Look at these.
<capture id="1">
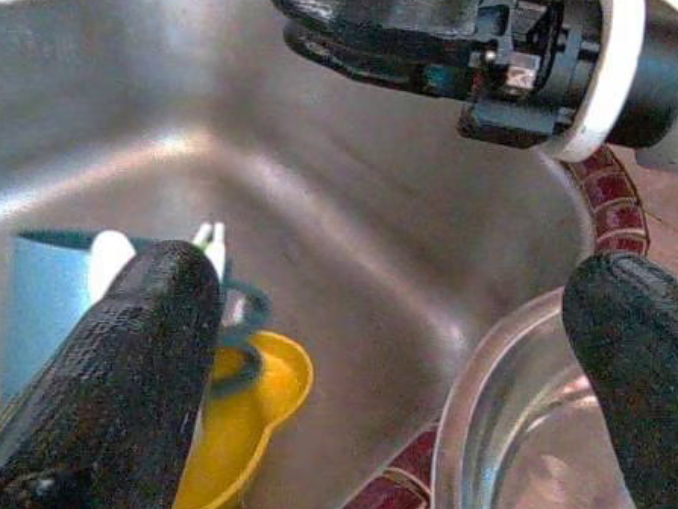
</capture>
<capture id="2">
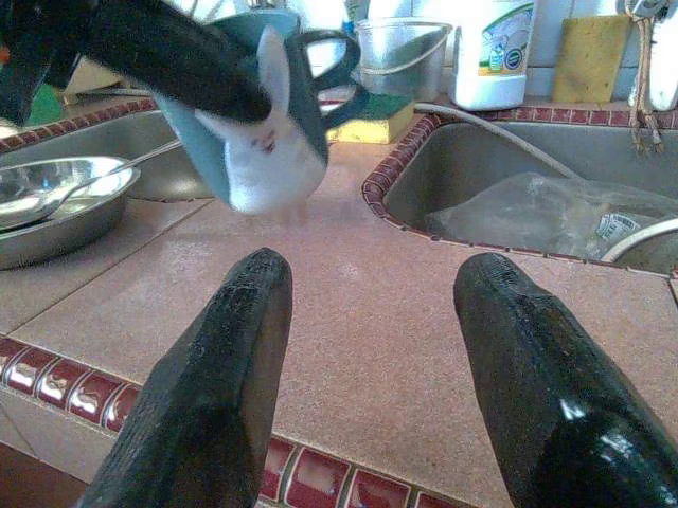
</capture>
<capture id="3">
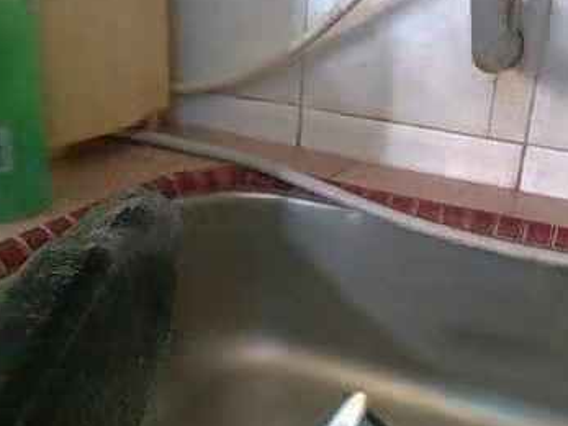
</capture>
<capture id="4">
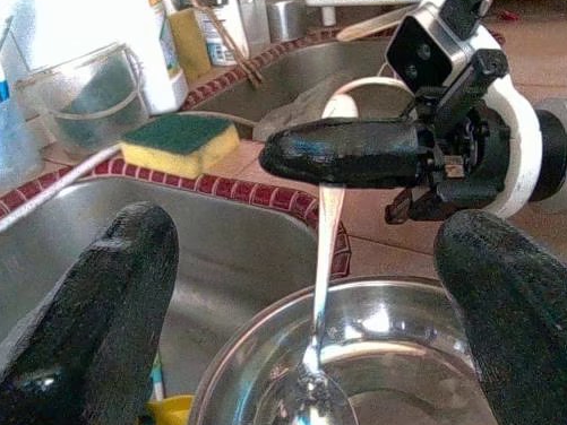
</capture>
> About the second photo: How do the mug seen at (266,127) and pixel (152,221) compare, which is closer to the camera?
the mug seen at (266,127)
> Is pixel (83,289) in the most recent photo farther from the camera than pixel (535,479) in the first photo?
no
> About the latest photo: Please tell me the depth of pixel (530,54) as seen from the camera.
approx. 0.519 m
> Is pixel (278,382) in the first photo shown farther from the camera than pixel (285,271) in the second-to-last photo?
no
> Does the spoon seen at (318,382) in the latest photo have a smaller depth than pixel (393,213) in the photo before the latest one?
yes
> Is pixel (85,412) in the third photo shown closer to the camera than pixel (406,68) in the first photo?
yes
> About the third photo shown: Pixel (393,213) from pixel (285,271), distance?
approx. 0.101 m
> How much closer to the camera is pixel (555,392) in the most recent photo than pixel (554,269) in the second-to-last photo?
0.344 m
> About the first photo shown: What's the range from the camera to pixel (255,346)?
approx. 0.288 m
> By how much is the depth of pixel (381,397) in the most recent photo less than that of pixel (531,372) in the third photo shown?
0.238 m
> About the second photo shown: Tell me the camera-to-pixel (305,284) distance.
approx. 0.220 m
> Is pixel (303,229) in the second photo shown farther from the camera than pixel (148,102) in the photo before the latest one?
no
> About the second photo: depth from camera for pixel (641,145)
approx. 0.456 m
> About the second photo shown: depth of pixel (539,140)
approx. 0.493 m
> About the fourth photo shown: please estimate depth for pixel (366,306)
approx. 0.222 m
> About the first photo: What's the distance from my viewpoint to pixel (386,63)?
approx. 0.206 m
